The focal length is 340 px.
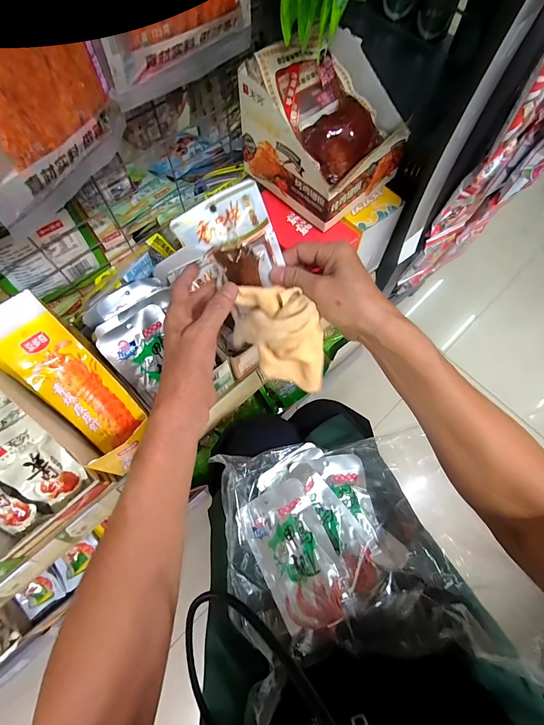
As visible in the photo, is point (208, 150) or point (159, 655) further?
point (208, 150)

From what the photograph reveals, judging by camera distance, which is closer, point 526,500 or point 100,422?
point 526,500

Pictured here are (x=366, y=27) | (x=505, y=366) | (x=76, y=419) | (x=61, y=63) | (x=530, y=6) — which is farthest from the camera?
(x=505, y=366)

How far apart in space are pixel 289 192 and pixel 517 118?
10.32 inches

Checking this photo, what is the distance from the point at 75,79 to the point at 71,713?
0.431 m

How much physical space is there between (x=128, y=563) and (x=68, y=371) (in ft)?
0.824

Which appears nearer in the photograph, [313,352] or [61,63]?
[61,63]

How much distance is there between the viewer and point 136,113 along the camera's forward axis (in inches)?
17.25

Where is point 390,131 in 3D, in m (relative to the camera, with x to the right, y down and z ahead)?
(0.163, -0.318, 0.464)

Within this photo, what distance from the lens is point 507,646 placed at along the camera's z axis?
1.252ft

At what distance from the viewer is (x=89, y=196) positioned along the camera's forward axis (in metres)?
0.472

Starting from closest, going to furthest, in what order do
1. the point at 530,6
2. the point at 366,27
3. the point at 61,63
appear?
the point at 61,63 < the point at 530,6 < the point at 366,27

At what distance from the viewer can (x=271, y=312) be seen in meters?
0.360

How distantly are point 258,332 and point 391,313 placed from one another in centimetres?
13.7

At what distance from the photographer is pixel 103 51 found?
25.2cm

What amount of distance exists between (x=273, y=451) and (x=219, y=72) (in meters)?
0.528

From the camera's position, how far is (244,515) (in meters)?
0.403

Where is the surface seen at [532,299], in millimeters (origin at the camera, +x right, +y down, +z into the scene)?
(1209, -293, 1568)

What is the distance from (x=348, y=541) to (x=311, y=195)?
427mm

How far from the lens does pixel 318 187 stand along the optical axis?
0.426 meters

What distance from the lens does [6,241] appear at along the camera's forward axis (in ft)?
1.309

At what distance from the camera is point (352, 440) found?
1.549ft

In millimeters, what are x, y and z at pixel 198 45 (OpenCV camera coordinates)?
(-64, -279, 297)
